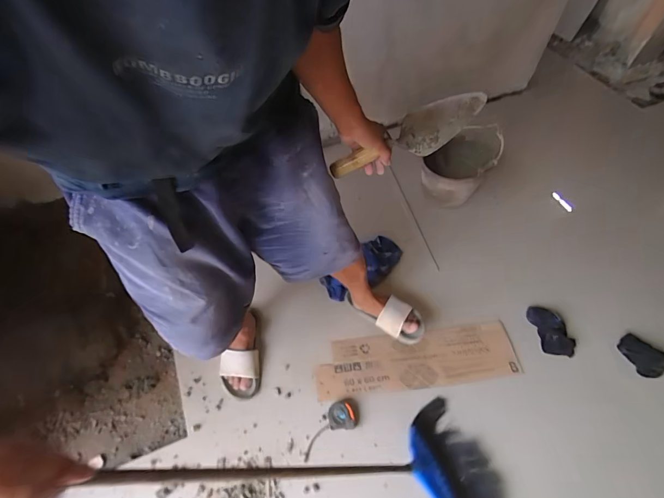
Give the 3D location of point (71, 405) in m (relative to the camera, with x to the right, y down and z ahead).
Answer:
(-0.756, 0.454, 1.014)

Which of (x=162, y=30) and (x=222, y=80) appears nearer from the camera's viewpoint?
(x=162, y=30)

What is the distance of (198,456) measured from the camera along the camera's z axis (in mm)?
910

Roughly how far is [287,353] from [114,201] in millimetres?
712

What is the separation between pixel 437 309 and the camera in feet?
3.780

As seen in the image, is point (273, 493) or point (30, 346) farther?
point (30, 346)

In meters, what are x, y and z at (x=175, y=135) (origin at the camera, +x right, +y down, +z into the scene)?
(-0.152, -0.111, 0.340)

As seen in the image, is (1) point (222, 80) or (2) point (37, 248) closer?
(1) point (222, 80)

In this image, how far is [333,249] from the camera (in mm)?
741

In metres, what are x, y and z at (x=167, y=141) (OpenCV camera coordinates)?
(-0.163, -0.106, 0.346)

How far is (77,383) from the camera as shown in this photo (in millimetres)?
1045

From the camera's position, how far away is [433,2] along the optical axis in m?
1.311

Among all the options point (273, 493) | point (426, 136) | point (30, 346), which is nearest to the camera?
point (426, 136)

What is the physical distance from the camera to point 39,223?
122.0cm

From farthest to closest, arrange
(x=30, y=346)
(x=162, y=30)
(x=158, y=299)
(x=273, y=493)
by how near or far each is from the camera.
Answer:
(x=30, y=346) → (x=273, y=493) → (x=158, y=299) → (x=162, y=30)

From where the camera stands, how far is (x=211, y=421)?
962mm

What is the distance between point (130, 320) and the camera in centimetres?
114.7

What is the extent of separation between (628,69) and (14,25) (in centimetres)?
272.0

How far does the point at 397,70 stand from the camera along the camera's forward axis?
1.383 meters

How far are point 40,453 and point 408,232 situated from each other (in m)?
1.157

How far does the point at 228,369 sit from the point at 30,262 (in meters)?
0.750

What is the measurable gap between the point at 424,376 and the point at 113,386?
0.919 metres

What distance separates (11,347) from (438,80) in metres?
1.701
